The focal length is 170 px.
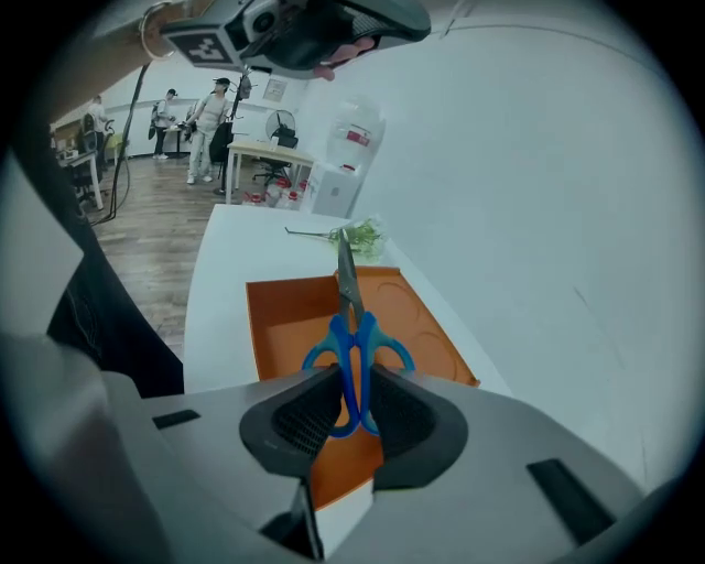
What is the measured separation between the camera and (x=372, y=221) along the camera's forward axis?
458 mm

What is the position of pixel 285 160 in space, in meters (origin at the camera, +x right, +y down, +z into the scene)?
(-0.721, -1.281, 1.444)

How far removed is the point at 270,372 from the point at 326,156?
1.335 meters

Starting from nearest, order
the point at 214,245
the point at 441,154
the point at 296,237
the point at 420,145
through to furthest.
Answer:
the point at 214,245
the point at 296,237
the point at 441,154
the point at 420,145

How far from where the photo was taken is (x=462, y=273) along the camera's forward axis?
610mm

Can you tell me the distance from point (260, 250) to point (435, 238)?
0.696 meters

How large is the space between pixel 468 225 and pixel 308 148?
2602 millimetres

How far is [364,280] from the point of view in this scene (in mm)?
278

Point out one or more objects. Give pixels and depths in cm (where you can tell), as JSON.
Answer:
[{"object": "scissors", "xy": [348, 290]}, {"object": "orange container", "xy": [280, 321], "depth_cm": 23.5}]

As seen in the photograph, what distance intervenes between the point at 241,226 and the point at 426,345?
470mm

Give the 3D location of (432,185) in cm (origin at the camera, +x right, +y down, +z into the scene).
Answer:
(37.0, -46.4, 69.1)

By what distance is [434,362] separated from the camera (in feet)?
0.699

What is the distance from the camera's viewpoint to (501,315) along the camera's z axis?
18.87 inches

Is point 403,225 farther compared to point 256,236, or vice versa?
point 403,225

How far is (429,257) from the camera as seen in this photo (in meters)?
0.736

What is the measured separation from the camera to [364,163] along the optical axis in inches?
41.16

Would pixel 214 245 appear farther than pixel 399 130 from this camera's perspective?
No

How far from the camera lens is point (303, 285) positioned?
0.793 ft
